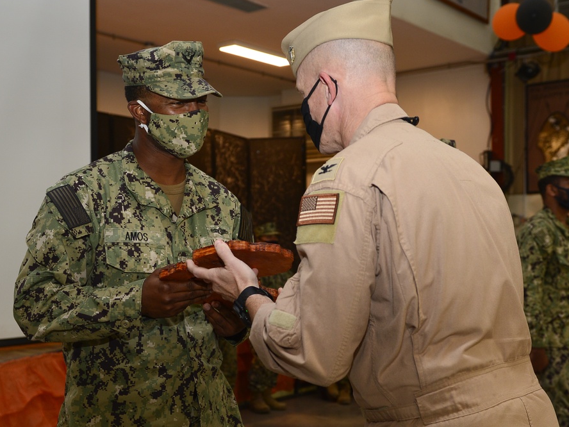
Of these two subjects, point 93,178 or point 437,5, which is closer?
point 93,178

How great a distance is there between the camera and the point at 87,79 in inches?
120

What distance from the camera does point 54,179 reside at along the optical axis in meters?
2.94

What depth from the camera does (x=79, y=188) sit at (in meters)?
1.81

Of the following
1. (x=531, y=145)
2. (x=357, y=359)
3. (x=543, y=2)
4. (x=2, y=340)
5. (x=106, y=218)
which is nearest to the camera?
(x=357, y=359)

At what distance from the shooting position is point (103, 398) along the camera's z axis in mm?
1789

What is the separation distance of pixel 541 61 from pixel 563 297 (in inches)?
147

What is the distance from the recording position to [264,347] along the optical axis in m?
1.29

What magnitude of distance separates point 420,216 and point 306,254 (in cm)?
24

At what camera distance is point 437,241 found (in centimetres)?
123

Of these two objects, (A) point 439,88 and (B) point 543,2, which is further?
(A) point 439,88

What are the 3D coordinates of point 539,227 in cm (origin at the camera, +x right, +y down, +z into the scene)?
(165, 9, 395)

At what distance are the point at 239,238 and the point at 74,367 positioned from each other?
66 centimetres

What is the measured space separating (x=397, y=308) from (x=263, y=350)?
0.30 meters

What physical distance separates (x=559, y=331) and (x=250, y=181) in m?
3.55

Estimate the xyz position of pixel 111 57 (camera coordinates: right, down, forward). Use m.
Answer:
(-1.91, -1.72, 6.80)

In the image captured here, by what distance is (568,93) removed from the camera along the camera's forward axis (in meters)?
6.57

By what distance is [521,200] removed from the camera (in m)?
6.90

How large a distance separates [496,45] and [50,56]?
526cm

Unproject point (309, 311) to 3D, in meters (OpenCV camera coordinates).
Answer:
(0.05, 0.19, 1.22)

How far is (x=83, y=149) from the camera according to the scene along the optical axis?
119 inches

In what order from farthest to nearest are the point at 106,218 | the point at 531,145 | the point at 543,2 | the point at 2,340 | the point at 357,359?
the point at 531,145, the point at 543,2, the point at 2,340, the point at 106,218, the point at 357,359

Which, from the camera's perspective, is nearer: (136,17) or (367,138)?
(367,138)
